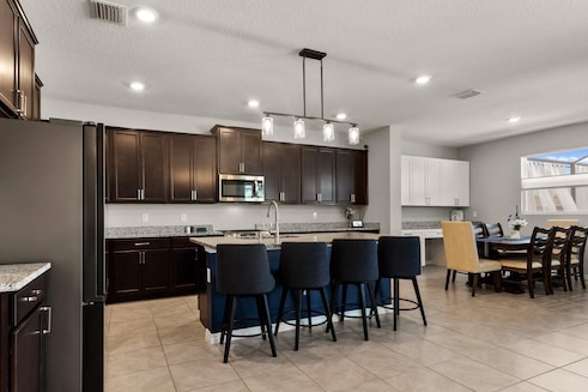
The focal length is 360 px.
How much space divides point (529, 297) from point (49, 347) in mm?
5365

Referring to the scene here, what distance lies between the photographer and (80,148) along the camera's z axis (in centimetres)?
203

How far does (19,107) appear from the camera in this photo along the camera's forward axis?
7.12 ft

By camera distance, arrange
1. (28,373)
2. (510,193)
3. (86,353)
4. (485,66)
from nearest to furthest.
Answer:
(28,373) < (86,353) < (485,66) < (510,193)

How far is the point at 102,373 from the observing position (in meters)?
2.11

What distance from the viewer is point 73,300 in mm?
2013

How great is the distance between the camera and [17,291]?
1.47 m

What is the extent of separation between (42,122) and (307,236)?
8.53 feet

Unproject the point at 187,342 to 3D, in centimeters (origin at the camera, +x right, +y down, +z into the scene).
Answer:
(-97, 133, 316)

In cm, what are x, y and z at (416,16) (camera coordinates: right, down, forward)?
(92, -136, 277)

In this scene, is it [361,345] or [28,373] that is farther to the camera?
[361,345]

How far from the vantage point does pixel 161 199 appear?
194 inches

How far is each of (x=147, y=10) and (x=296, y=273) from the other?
2.32 meters

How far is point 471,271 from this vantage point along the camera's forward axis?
494 centimetres

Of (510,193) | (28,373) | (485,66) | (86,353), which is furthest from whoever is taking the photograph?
(510,193)

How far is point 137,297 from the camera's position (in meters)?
4.57

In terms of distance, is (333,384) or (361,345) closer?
(333,384)

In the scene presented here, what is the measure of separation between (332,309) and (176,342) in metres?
1.47

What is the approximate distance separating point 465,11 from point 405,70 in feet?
3.74

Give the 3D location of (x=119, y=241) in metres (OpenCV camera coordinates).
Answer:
(-2.26, 0.59, 4.47)

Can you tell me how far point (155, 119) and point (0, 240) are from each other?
3.68 m

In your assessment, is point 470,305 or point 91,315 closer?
point 91,315

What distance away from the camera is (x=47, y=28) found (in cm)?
277
